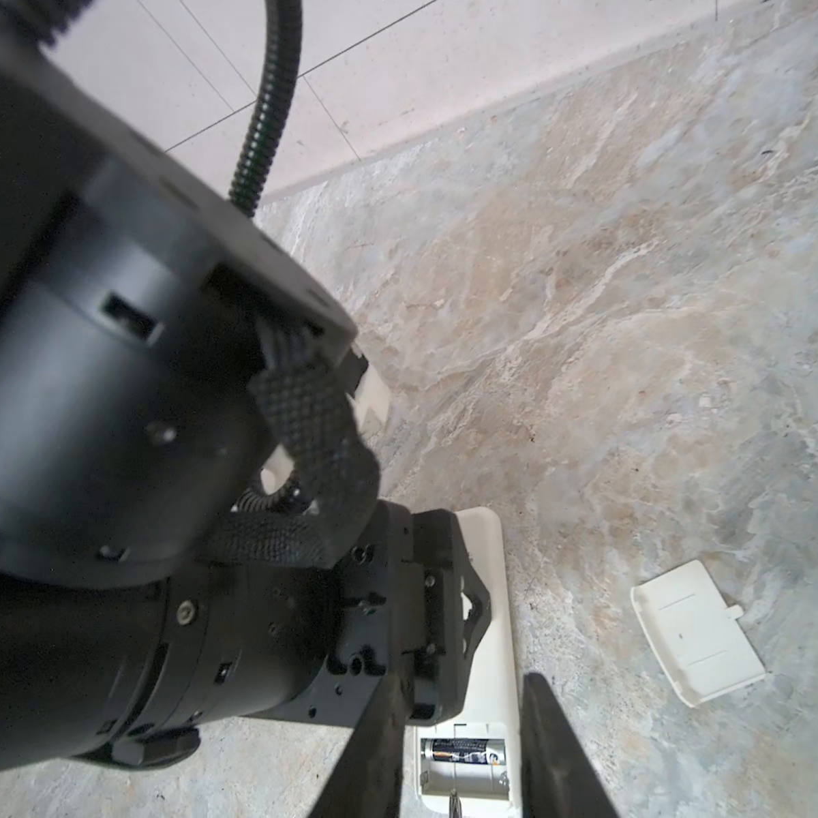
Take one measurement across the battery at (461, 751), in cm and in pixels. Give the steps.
Actual size ≈ 4.1 cm
Opposite edges: (422, 751), (505, 751)
Apparent size = 505 - 422 = 83 px
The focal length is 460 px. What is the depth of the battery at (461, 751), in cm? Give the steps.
Distance from the camera = focal length × actual size / apparent size = 460 × 4.1 / 83 = 22.7 cm
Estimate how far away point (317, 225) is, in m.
0.462
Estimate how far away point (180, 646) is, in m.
0.110
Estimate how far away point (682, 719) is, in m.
0.197
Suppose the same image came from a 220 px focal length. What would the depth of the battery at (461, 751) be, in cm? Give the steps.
Distance from the camera = focal length × actual size / apparent size = 220 × 4.1 / 83 = 10.9 cm
